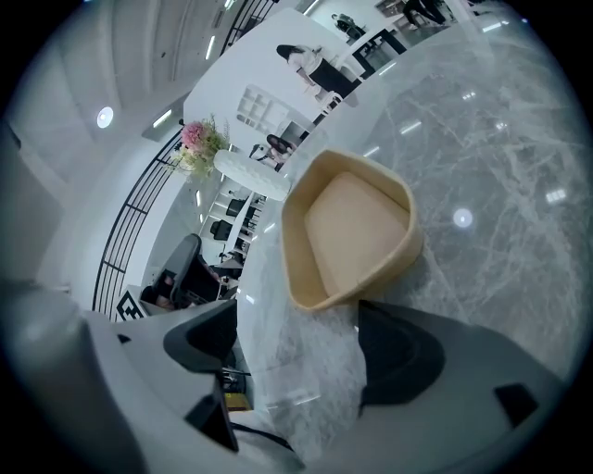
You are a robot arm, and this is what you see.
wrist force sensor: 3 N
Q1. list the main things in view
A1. I can see a tan open bin, a marble-patterned surface, a white vase with flowers, black railings, white shelves, chairs, a few people and the dark gripper fingers.

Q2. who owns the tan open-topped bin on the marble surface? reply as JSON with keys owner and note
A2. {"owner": null, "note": "can't tell the owner from a photo"}

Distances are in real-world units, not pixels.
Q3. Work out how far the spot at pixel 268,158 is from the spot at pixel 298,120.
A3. 1.33 m

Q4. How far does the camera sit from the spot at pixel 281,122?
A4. 2.71 m

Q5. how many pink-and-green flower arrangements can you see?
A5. There is one flower arrangement.

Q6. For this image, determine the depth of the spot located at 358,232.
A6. 0.13 m

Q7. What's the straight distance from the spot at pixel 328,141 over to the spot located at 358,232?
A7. 0.24 m

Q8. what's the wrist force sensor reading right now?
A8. The wrist force sensor reads 3 N.

